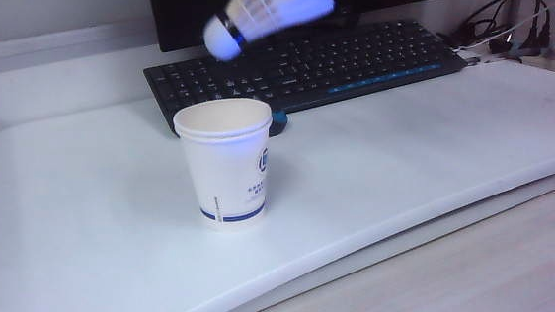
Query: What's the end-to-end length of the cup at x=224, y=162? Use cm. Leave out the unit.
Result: 9.6
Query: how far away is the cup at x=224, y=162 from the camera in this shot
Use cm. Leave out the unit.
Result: 32.3
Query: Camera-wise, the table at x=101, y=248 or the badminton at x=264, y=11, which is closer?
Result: badminton
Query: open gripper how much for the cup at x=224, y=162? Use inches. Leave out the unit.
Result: 2.4
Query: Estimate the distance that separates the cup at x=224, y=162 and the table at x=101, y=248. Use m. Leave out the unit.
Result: 0.128
